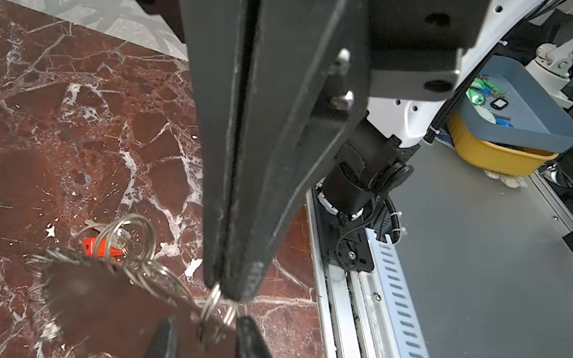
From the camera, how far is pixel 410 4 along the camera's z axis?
0.102 m

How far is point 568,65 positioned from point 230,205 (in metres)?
1.538

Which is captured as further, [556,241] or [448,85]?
[556,241]

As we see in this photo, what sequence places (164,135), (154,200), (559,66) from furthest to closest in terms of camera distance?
(559,66), (164,135), (154,200)

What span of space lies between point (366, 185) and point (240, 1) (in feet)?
1.379

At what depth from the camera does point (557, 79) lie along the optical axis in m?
1.303

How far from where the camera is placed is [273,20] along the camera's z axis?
0.082 meters

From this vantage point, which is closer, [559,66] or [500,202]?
[500,202]

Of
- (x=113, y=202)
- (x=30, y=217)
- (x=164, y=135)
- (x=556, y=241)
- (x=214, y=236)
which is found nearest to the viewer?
(x=214, y=236)

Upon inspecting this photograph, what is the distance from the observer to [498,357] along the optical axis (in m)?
0.521

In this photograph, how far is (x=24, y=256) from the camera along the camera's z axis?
31.7 centimetres

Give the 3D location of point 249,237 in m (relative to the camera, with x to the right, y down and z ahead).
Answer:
(-0.010, 0.013, 0.089)

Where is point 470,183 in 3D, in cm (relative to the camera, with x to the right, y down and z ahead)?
(33.6, 0.1, 77.8)

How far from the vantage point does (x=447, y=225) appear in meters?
0.654

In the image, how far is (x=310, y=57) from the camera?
0.267 ft

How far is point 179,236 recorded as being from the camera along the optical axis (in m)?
0.414

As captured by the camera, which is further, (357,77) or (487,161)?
(487,161)

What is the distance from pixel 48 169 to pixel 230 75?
402 millimetres

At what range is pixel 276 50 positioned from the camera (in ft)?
0.272

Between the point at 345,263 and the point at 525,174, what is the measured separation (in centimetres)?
51.4

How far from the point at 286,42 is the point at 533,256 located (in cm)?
74.4

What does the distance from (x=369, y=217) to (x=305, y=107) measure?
500 millimetres

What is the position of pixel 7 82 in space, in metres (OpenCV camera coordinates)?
(-0.397, -0.126, 0.428)
